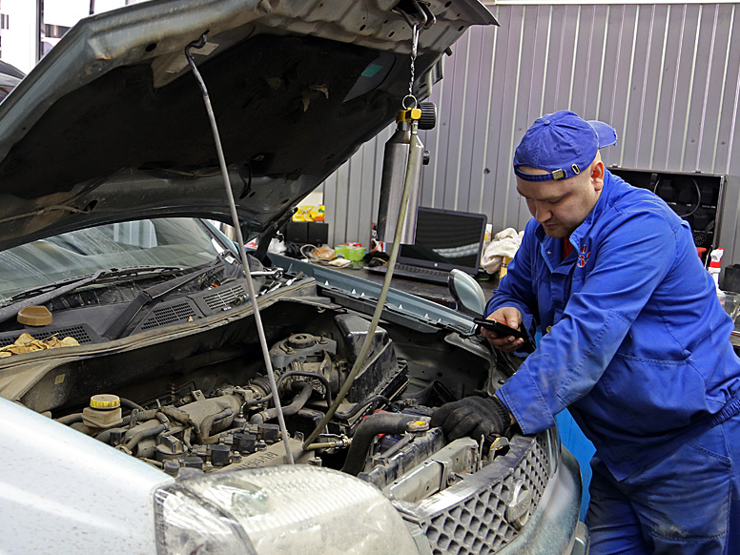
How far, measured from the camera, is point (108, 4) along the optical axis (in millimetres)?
5665

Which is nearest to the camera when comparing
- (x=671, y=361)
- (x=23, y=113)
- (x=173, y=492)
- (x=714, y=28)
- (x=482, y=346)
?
(x=173, y=492)

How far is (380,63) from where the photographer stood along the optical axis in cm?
203

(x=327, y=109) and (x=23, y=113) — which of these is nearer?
(x=23, y=113)

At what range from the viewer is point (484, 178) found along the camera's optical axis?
5.71 m

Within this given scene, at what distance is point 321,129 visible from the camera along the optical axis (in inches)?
89.0

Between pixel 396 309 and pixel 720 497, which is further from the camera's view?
pixel 396 309

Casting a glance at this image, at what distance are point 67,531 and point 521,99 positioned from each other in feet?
16.4

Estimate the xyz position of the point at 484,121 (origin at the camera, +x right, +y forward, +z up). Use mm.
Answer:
(853, 5691, 1162)

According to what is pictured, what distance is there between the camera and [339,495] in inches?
48.6

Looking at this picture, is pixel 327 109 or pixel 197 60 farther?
pixel 327 109

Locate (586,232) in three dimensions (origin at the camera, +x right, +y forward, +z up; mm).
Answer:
(592, 2098, 124)

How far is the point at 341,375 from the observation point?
2471mm

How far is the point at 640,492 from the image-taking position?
213cm

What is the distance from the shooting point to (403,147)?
189 cm

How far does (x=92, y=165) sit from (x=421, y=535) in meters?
1.17

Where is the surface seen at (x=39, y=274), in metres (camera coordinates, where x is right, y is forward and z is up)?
(-0.93, 2.07, 0.01)

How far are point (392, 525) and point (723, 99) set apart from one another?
15.3 feet

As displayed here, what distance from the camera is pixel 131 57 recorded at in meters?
1.38

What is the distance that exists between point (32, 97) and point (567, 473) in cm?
160

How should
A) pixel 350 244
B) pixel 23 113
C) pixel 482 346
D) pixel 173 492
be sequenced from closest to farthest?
pixel 173 492
pixel 23 113
pixel 482 346
pixel 350 244

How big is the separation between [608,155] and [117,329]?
4.20 metres

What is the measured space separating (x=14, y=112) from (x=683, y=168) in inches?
186
